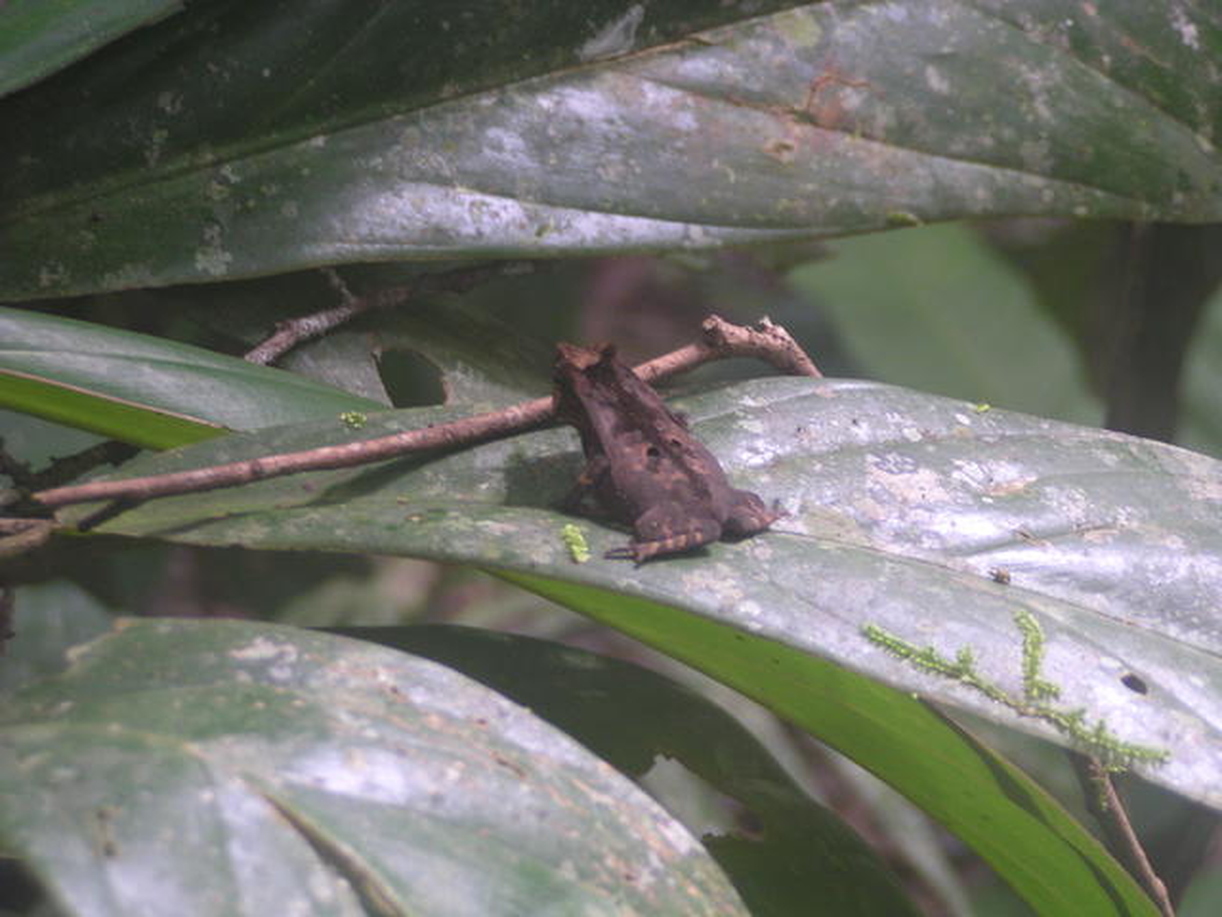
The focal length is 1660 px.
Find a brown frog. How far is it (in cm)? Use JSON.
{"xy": [646, 461], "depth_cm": 27.7}
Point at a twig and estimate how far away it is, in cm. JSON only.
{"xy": [434, 436], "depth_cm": 26.7}
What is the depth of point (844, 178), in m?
0.311
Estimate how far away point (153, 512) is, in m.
0.254
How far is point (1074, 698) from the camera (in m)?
0.229
